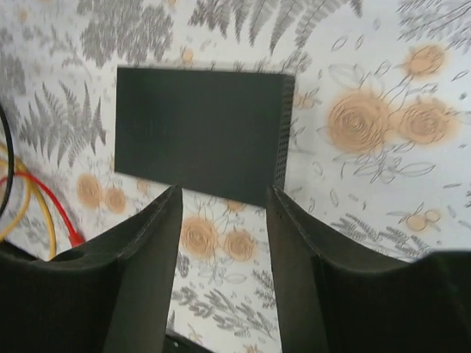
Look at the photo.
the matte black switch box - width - 9.5cm
